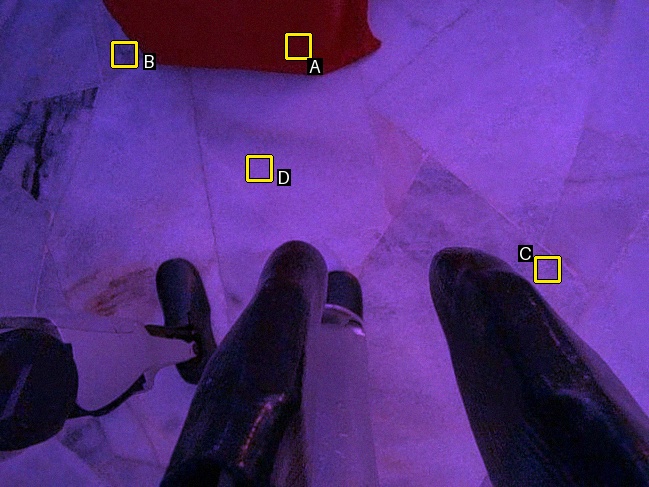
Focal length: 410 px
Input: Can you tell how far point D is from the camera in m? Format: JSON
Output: {"answer_m": 0.639}
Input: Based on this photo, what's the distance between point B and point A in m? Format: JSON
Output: {"answer_m": 0.300}
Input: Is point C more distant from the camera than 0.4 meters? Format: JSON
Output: {"answer": true}
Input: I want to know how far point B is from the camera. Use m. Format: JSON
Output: {"answer_m": 0.656}
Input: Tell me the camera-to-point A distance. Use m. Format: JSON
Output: {"answer_m": 0.571}
